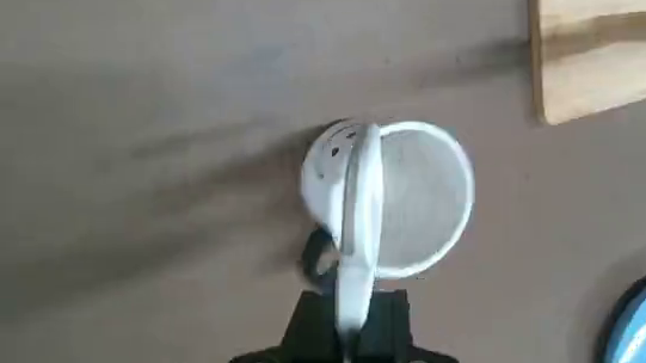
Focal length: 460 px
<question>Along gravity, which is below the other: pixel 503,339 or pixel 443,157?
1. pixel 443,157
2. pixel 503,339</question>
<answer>2. pixel 503,339</answer>
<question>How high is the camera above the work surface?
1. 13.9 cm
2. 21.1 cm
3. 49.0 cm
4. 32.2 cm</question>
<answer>4. 32.2 cm</answer>
